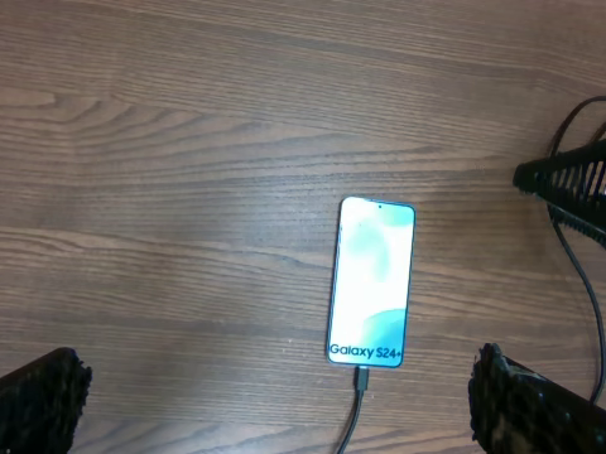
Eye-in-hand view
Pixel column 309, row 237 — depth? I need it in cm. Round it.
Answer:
40 centimeters
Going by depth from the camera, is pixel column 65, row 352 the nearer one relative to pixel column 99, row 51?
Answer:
Yes
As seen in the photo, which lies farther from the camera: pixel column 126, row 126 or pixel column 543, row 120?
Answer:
Pixel column 543, row 120
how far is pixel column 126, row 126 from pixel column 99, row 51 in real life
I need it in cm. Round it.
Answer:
8 centimeters
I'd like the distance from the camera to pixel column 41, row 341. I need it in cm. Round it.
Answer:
35 centimeters
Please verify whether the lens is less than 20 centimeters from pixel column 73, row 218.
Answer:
No
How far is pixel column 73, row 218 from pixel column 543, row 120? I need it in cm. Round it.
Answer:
49 centimeters
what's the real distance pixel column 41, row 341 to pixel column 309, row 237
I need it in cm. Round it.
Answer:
26 centimeters
